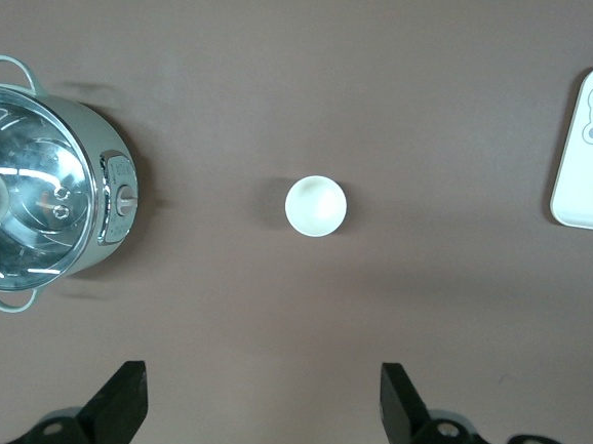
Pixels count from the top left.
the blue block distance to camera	Can't see any blue block.
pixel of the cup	[315, 204]
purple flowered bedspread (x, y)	No purple flowered bedspread in view.
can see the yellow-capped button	No.
